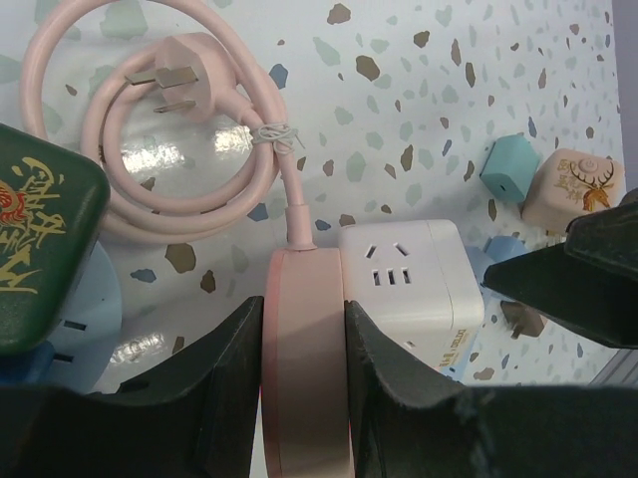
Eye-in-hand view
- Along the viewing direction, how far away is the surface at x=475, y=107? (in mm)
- 333 mm.
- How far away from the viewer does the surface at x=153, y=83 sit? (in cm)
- 18.5 cm.
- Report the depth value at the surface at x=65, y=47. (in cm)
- 17.3 cm.
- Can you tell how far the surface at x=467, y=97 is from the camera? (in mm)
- 326 mm.
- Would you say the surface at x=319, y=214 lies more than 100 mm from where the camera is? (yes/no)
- Yes.
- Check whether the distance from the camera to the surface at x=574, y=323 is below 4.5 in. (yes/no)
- No.
